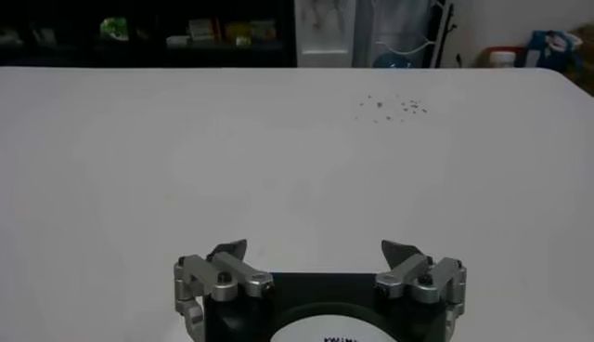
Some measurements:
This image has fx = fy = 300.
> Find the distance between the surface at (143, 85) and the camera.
Looks like 0.589 meters.
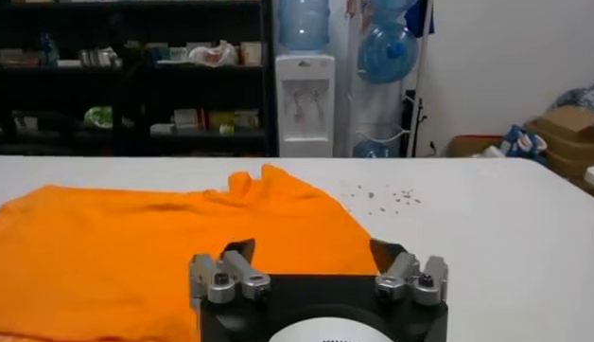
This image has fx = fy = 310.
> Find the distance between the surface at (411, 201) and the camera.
Looks like 0.469 meters.
